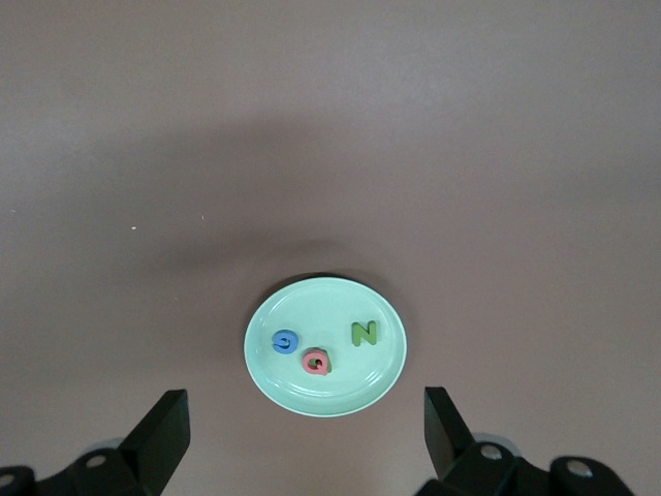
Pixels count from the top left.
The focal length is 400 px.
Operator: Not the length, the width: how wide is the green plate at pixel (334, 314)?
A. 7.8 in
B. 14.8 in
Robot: A
